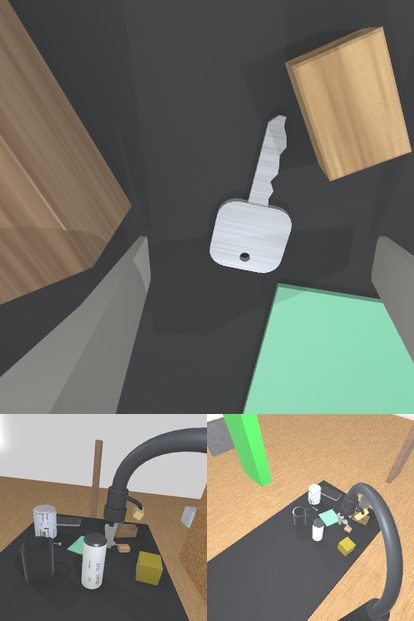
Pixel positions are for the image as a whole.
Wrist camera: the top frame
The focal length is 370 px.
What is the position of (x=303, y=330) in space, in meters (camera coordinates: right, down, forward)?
(0.040, 0.052, 0.155)

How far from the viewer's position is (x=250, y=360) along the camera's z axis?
16.8 centimetres

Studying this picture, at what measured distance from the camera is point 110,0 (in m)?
0.113

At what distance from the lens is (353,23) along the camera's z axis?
11.0cm

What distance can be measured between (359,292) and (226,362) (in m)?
0.067

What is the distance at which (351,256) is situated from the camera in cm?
14.2

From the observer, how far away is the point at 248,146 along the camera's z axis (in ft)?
0.419

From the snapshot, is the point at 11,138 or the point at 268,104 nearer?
the point at 11,138

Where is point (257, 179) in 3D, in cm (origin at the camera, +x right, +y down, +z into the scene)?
(1.8, -1.0, 13.0)

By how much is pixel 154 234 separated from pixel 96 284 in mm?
35

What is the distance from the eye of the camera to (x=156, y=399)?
0.182 metres

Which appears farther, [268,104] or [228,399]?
[228,399]

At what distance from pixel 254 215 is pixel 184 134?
3.8 centimetres

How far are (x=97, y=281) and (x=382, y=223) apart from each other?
114mm

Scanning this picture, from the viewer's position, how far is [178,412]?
18.5 cm

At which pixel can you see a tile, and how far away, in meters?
(334,364), 0.162 meters

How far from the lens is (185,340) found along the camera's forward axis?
16.6cm

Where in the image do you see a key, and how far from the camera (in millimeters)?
(255, 214), 135 millimeters

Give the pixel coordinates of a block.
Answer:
(350, 102)
